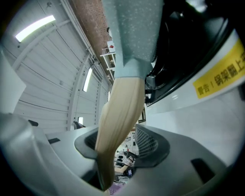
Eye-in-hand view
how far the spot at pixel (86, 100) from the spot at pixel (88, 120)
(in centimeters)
107.4
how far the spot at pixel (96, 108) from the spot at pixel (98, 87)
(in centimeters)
148.6
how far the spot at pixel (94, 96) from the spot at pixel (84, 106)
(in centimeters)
112.8
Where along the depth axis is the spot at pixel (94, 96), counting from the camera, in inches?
139.6
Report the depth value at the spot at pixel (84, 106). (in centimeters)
253.7
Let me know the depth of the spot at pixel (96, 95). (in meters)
3.830
